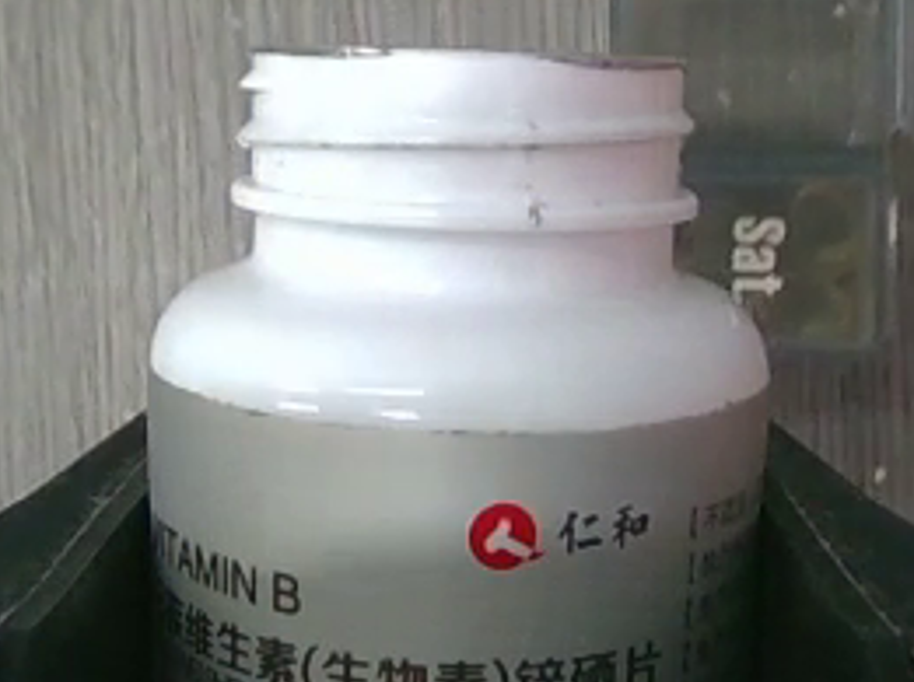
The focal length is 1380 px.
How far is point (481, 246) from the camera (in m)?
0.097
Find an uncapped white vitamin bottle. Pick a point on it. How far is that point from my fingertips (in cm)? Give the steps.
Where the fingertips would meet: pixel (454, 429), depth ≈ 14.9 cm
Uncapped white vitamin bottle: pixel (453, 564), depth ≈ 9.1 cm
Ahead = object depth − fingertip depth = 9.1 − 14.9 = -5.8 cm
Right of the fingertips ≈ 0.1 cm
Down from the fingertips ≈ 0.2 cm
Straight-line distance = √(ahead² + right² + down²) = √((-5.8)² + 0.1² + 0.2²) = 5.8 cm
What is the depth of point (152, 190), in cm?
22.3
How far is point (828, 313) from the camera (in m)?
0.191
